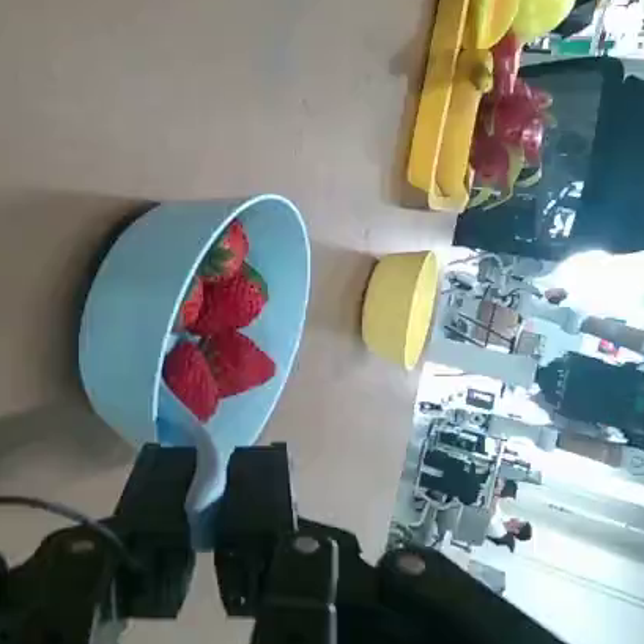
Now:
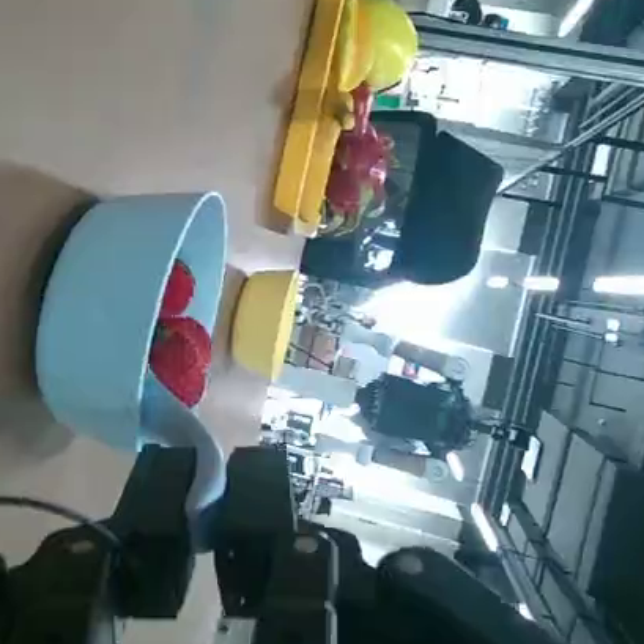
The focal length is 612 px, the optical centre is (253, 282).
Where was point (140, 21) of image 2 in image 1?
[191, 10]
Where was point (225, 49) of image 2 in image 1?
[316, 23]
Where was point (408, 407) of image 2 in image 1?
[598, 389]
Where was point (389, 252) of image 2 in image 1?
[574, 217]
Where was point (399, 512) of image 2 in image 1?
[597, 501]
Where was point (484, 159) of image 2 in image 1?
out of view
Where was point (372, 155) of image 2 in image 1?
[524, 116]
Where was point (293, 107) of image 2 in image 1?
[425, 72]
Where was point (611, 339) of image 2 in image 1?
out of view
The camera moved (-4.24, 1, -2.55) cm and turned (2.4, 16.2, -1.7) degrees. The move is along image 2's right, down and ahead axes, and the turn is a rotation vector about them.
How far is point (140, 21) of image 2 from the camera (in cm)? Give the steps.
Match in image 1: (191, 10)
Lens distortion: small
Corrected for the turn = (191, 10) rotated by (-2.4, -16.2, 1.7) degrees = (17, 18)
Shift in x = 17 - 140 = -123 px
Pixels from centre = 17 - 253 = -236 px
Depth = (focal length × move right - pixels from centre × move ahead) / shift = (612 × (-4.24) - (-236) × (-2.55)) / (-123) = (-2594.88 - 601.8) / (-123) = -3196.68 / (-123) = 26.0 cm
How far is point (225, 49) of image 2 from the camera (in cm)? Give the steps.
Match in image 1: (316, 23)
Lens distortion: small
Corrected for the turn = (316, 23) rotated by (-2.4, -16.2, 1.7) degrees = (149, 50)
Shift in x = 149 - 225 = -76 px
Pixels from centre = 149 - 253 = -104 px
Depth = (focal length × move right - pixels from centre × move ahead) / shift = (612 × (-4.24) - (-104) × (-2.55)) / (-76) = (-2594.88 - 265.2) / (-76) = -2860.08 / (-76) = 37.6 cm
